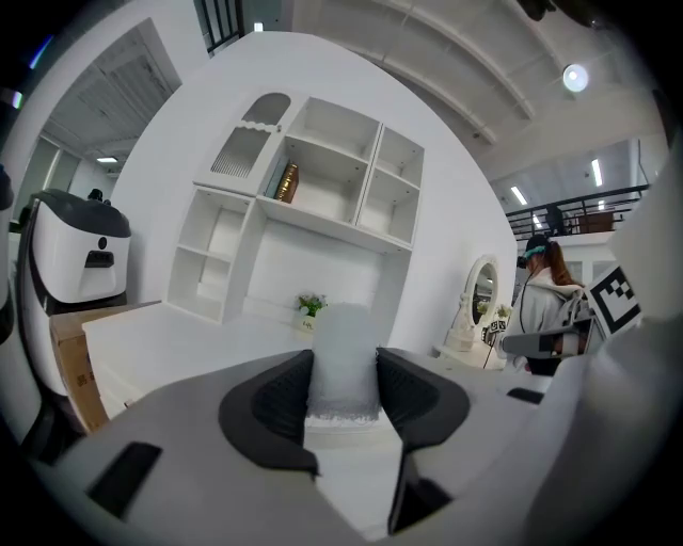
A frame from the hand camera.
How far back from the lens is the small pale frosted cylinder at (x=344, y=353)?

~0.092 metres

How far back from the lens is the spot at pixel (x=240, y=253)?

~0.562 metres

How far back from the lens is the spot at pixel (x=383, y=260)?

~0.929 metres

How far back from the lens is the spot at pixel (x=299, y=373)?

~0.079 metres

